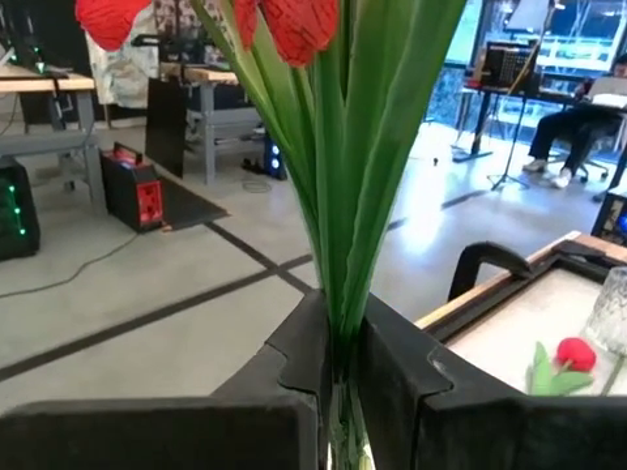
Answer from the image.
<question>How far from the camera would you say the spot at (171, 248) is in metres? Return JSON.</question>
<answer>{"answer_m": 2.39}</answer>
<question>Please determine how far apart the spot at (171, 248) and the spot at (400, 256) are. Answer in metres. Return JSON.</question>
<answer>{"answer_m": 1.31}</answer>
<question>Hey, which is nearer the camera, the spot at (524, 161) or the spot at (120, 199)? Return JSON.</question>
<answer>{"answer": "spot at (120, 199)"}</answer>
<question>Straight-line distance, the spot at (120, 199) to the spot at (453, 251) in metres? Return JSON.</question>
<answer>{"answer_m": 2.06}</answer>
